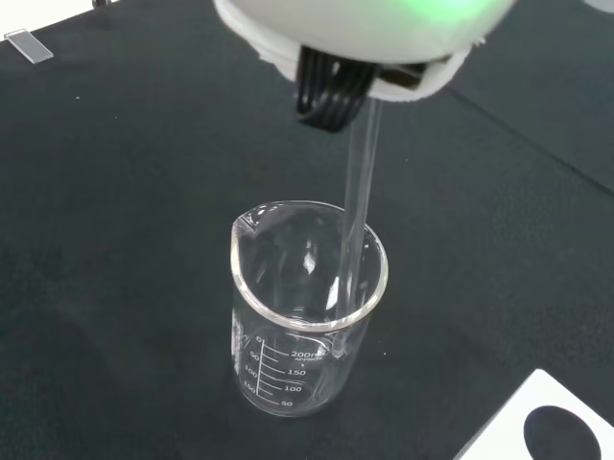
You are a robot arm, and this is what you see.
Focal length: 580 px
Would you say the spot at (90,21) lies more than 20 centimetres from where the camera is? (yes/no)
Yes
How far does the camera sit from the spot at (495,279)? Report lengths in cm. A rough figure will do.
About 38 centimetres.
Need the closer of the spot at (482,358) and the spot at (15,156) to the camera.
That would be the spot at (482,358).
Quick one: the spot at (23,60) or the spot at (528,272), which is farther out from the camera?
The spot at (23,60).
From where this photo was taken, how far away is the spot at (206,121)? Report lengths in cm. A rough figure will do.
Somewhere near 45 centimetres.
